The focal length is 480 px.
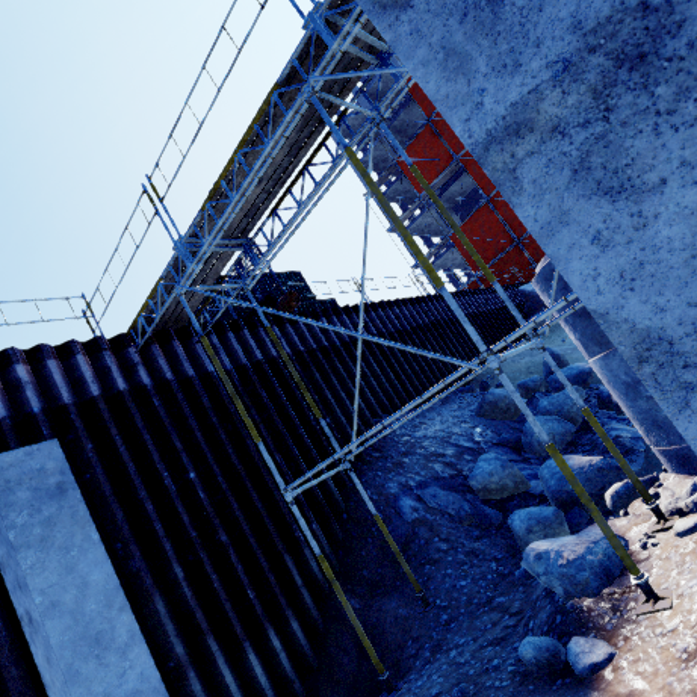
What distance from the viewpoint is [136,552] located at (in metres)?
7.63

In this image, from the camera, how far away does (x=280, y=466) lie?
34.0 feet

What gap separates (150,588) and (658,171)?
860 centimetres

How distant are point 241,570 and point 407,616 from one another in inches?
119

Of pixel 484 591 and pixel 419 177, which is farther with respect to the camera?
pixel 484 591

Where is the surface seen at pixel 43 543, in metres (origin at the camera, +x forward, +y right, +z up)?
(3.86, -2.51, -1.61)

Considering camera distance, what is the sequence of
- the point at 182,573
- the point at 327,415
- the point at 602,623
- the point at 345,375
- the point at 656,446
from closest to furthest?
the point at 602,623 → the point at 656,446 → the point at 182,573 → the point at 327,415 → the point at 345,375

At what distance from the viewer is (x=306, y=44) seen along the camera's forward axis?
20.4ft

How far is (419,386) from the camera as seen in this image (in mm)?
15621

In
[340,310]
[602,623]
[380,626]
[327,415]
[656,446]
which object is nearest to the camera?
[602,623]

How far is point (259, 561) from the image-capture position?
29.1 ft

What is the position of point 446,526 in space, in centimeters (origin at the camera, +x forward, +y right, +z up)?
(953, 195, -357)

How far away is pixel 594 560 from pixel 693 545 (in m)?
0.97

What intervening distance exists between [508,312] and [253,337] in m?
16.2

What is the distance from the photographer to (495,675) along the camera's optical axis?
5.39 meters

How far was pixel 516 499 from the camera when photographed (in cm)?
968

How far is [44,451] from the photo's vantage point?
4.26 metres

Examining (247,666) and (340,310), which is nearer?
(247,666)

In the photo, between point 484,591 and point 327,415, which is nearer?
point 484,591

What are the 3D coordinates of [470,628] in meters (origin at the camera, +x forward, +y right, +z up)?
(6.90, 1.78, -4.08)

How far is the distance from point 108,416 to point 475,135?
29.5 feet

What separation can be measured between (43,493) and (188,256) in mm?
4914

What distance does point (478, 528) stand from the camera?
9.25m
